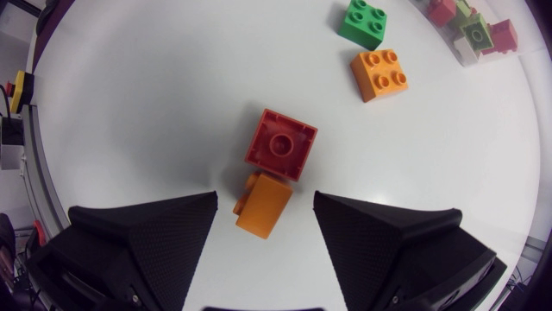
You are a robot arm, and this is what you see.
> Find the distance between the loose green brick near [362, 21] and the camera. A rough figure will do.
11 centimetres
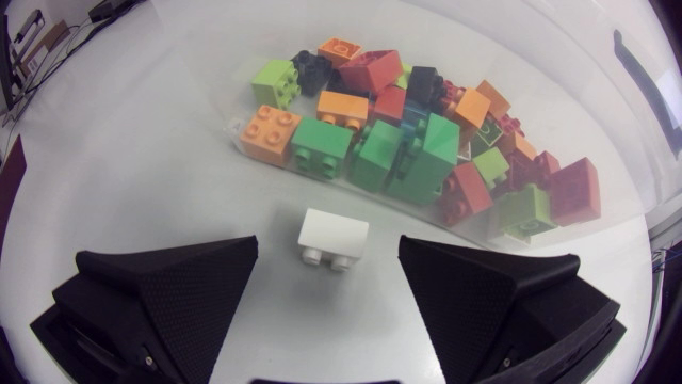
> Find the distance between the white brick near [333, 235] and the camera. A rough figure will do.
11 centimetres
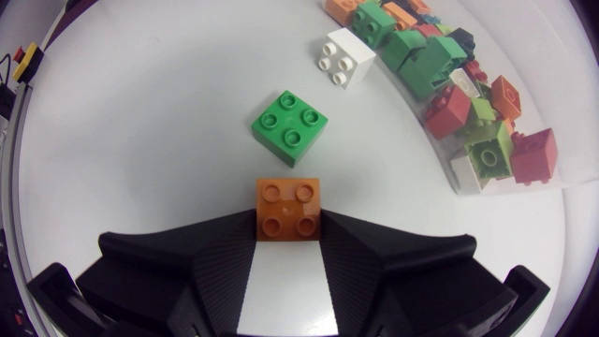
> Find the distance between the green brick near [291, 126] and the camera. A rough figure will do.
12 centimetres
